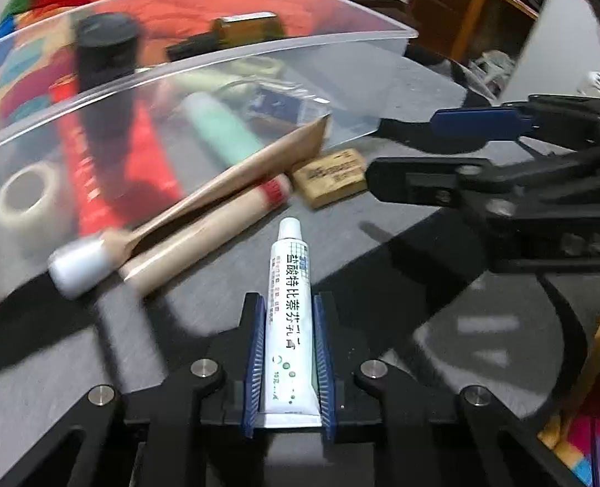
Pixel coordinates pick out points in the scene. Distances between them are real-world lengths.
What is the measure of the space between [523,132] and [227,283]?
16.5 centimetres

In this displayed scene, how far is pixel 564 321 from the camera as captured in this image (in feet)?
0.450

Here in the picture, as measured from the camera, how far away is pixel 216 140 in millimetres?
134

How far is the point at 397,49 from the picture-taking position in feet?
0.509

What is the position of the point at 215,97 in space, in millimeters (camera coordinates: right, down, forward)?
(-32, -55, 116)

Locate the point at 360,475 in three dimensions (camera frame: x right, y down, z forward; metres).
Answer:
(0.021, 0.080, 0.096)

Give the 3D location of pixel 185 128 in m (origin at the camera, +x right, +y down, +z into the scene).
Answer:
(-0.044, -0.044, 0.120)

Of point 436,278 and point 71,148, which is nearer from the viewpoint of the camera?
point 71,148

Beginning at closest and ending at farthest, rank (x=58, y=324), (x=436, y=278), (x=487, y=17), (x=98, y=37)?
(x=98, y=37) → (x=58, y=324) → (x=436, y=278) → (x=487, y=17)

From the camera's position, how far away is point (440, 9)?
1.701m

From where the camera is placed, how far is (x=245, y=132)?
0.142 meters

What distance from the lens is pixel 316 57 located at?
0.424 feet

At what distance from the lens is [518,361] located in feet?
0.406

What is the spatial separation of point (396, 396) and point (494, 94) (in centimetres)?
160.1

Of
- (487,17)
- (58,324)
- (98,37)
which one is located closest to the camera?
(98,37)

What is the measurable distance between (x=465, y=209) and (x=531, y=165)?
0.091 feet

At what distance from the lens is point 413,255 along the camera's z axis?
6.05 inches

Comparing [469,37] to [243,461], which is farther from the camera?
[469,37]

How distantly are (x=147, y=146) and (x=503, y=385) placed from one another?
0.174 metres

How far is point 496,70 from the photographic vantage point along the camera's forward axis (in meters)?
1.198

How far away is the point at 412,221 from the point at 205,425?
0.446 feet

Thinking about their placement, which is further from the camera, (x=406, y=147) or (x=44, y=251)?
(x=406, y=147)

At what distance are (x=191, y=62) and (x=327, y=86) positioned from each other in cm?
7.1
